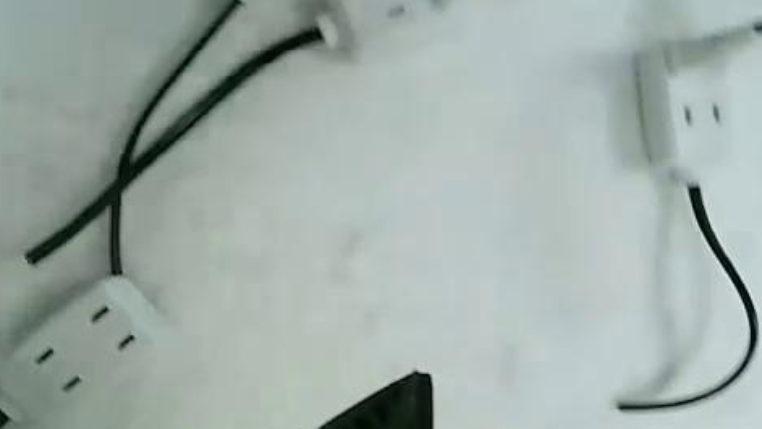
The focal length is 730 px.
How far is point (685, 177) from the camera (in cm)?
29.9
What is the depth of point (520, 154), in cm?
28.6
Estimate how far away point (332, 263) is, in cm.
27.0
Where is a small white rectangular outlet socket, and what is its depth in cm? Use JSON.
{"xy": [102, 332], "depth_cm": 25.4}
